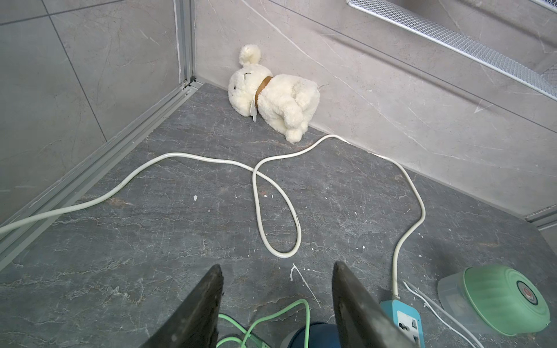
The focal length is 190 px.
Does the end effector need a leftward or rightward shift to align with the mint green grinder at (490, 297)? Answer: right
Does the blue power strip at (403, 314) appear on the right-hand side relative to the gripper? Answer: yes
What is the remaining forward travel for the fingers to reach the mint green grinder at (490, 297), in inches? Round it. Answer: about 5 in
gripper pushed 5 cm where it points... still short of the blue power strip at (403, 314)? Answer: yes
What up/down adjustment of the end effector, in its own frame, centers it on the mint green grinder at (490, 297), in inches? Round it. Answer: 8 in down
